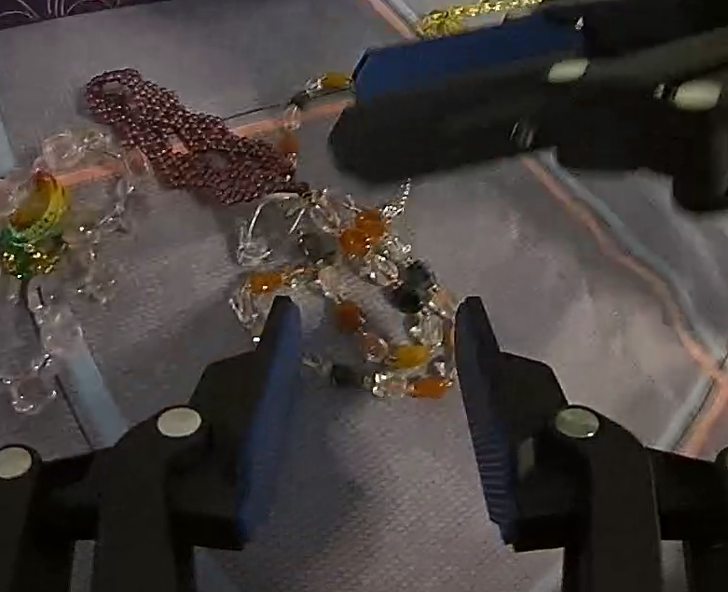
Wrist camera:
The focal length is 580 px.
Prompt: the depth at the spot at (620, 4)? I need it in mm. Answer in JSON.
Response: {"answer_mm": 125}

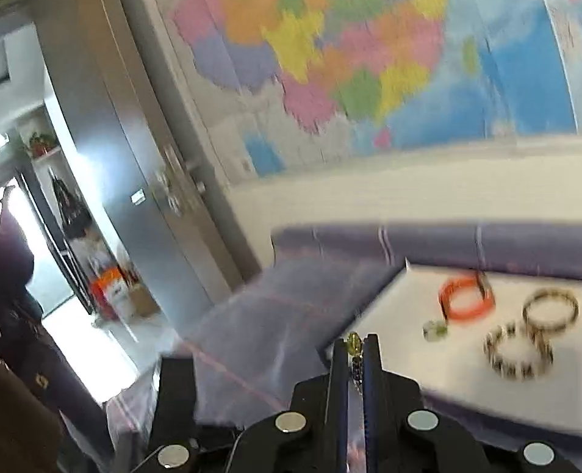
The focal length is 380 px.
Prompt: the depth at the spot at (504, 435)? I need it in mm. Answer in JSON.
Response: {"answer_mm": 229}

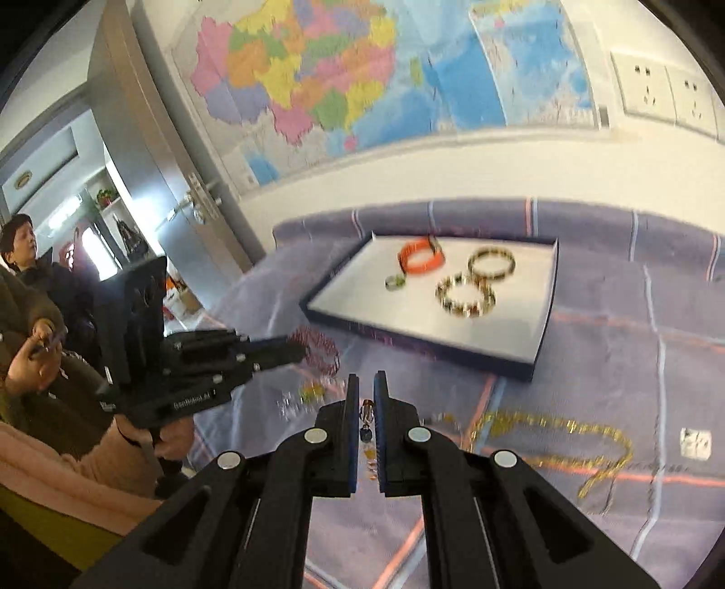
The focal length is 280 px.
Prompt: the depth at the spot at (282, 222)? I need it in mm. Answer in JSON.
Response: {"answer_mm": 735}

